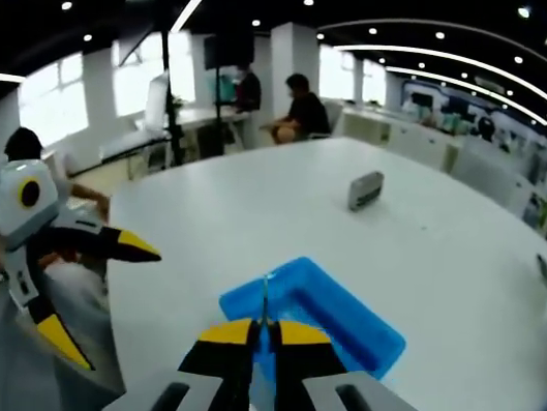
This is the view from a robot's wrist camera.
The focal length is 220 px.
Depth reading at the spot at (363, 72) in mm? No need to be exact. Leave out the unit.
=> 4628
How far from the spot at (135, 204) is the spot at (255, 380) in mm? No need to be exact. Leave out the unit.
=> 492
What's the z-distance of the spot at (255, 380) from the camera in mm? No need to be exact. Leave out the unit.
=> 174
